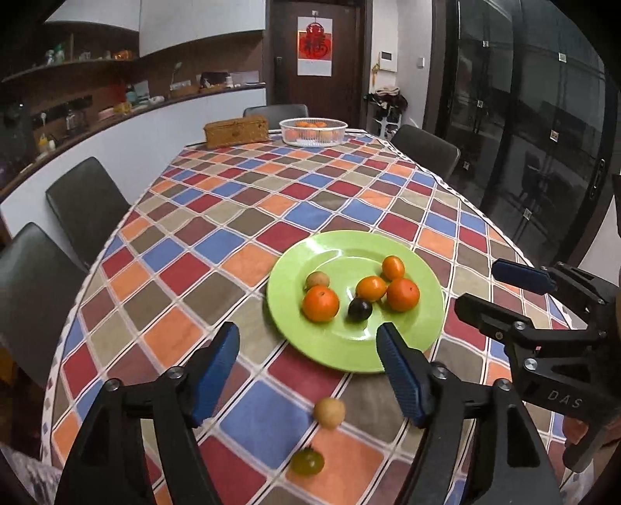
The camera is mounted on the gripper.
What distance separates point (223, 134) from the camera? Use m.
I'd say 0.787 m.
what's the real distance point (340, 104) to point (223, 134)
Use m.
It's about 1.797 m.
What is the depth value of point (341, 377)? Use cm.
The depth is 21.8 cm.
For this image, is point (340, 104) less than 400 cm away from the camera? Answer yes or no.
Yes.
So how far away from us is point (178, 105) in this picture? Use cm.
Roughly 137.0 cm from the viewpoint.
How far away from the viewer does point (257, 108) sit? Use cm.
Close to 108.0 cm.
